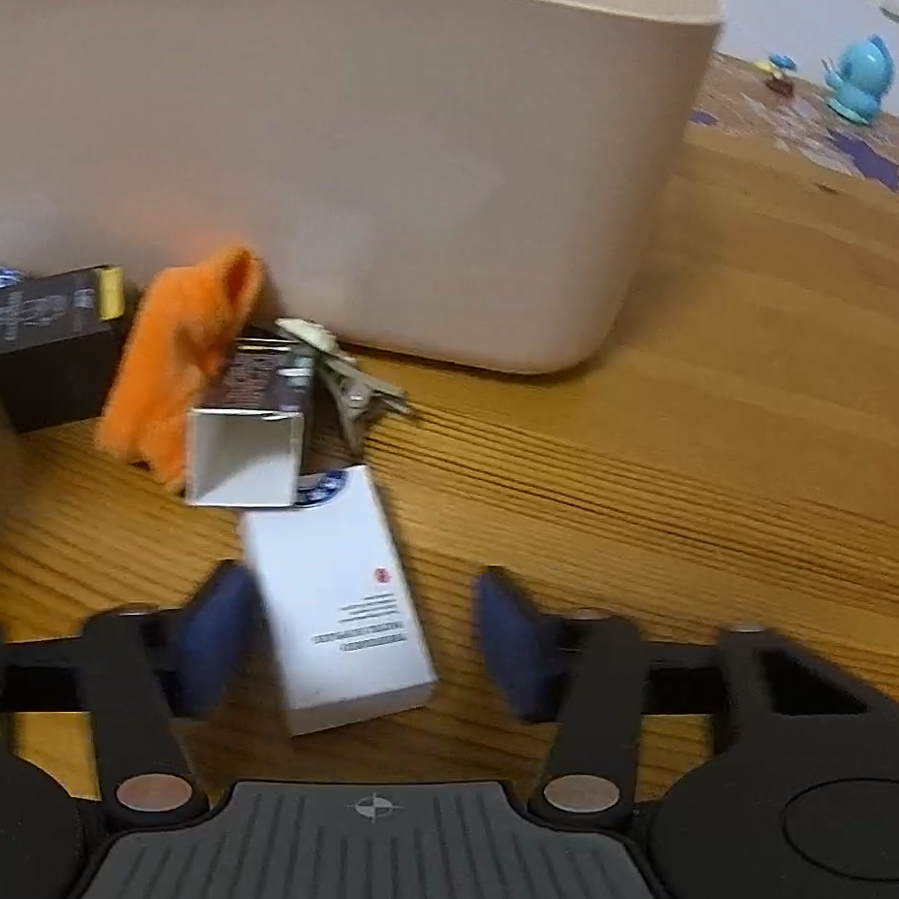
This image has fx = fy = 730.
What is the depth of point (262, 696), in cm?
15.5
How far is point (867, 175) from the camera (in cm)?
37.2
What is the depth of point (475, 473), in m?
0.200
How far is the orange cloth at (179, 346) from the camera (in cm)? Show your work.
Physical size ≈ 6.1 cm
Endpoints: (133, 461), (218, 252)
Apparent size = √((218 − 133)² + (461 − 252)²) = 226 px
Depth = focal length × physical size / apparent size = 730 × 6.1 / 226 = 19.7 cm
